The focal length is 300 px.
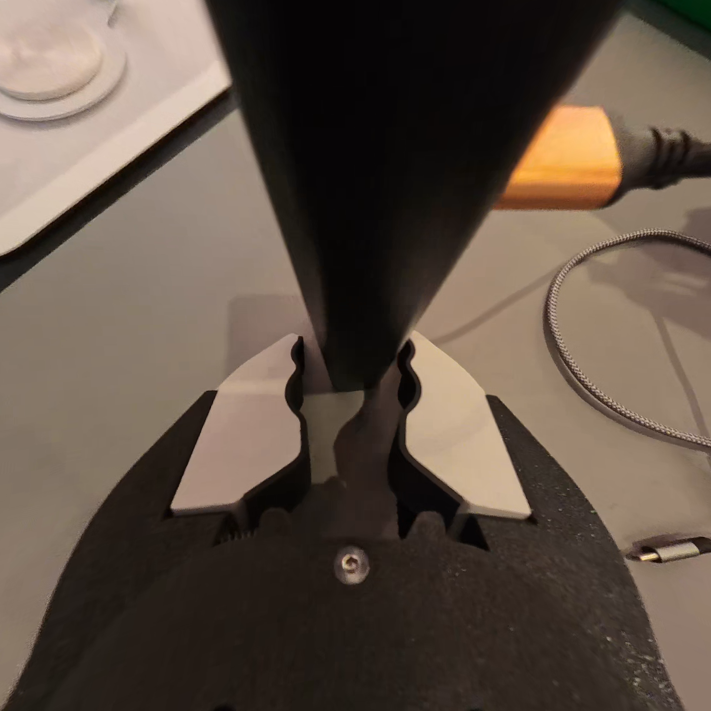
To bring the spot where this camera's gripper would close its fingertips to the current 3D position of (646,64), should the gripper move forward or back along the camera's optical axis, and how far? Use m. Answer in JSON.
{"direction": "forward", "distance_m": 0.056}

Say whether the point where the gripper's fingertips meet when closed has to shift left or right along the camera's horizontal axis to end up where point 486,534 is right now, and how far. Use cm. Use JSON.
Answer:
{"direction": "right", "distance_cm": 2.6}

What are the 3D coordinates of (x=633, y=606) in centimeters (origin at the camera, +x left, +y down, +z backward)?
(-4.5, 4.1, -4.9)

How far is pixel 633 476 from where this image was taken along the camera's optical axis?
136mm

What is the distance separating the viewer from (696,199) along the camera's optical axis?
0.174 meters

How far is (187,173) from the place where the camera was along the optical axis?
17.1 cm

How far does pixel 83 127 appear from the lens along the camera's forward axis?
172mm

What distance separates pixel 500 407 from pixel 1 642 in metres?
0.205

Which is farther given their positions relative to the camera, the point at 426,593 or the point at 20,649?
the point at 20,649

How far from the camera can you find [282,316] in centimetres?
15.1

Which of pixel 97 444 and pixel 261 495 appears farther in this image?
pixel 97 444

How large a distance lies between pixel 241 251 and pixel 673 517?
240 mm

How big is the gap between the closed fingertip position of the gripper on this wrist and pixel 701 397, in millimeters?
172

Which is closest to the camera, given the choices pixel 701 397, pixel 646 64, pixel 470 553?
pixel 470 553

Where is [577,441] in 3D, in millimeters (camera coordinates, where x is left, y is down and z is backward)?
(-104, 40, -140)

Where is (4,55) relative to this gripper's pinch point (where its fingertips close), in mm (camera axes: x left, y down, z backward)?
(202, -165, -28)

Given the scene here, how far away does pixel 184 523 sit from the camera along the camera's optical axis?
2.30 inches

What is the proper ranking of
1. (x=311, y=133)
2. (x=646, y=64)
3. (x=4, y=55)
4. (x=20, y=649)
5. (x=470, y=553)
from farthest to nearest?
(x=646, y=64), (x=4, y=55), (x=20, y=649), (x=470, y=553), (x=311, y=133)

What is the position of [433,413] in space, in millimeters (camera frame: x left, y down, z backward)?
(-22, 17, -85)

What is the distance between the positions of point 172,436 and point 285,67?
80 mm

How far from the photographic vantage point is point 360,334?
0.205ft

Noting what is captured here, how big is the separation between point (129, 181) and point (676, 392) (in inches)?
12.18

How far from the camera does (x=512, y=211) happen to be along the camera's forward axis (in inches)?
6.69

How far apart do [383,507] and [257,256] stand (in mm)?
138

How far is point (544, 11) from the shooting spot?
2.1 centimetres

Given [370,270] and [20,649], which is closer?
[370,270]

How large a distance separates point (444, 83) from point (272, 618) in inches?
2.60
